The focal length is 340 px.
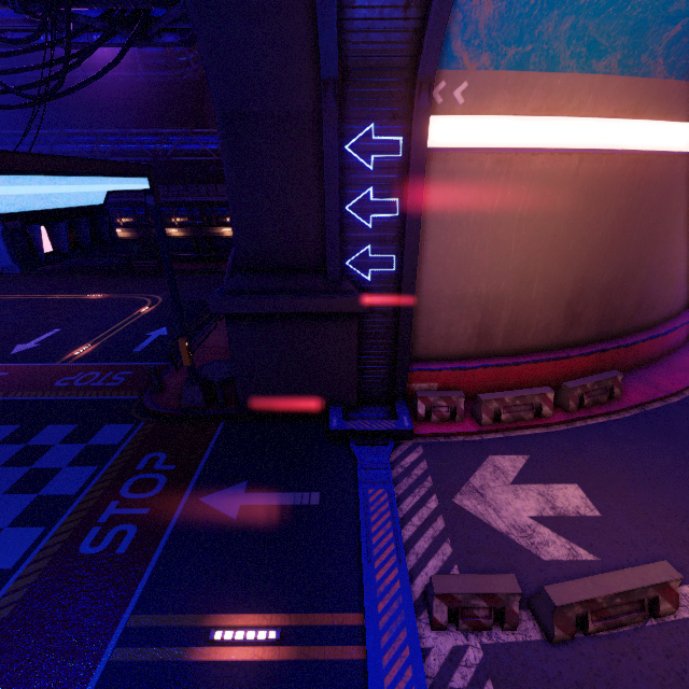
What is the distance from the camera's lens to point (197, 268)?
99.0ft

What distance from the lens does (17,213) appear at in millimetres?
5215

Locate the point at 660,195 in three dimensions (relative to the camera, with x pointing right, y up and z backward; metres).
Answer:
(10.26, 4.84, -11.19)

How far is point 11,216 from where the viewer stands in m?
5.11

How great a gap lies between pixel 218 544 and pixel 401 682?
425cm

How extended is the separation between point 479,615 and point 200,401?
9.40m

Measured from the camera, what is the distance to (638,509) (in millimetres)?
8102

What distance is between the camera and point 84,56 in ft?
30.5

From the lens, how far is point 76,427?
35.8 feet

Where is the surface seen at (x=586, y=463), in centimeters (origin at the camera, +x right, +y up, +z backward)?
(662, -326, -943)

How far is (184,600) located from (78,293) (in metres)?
25.3

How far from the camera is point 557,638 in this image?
5.71m

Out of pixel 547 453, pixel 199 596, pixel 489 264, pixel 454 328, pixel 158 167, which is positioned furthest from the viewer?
pixel 158 167

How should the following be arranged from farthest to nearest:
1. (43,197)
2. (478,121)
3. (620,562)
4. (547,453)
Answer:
(547,453) → (478,121) → (620,562) → (43,197)

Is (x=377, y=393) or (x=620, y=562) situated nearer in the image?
(x=620, y=562)

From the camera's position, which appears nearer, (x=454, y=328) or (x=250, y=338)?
(x=250, y=338)

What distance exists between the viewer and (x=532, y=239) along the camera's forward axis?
10.5 m

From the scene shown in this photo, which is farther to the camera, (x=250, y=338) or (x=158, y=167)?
(x=158, y=167)

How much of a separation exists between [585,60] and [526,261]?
15.9 feet

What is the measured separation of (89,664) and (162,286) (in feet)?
79.3

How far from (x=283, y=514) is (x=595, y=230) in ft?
40.6

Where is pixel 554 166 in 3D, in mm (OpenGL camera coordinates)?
(5885, 4982, -9633)

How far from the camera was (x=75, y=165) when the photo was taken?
632cm
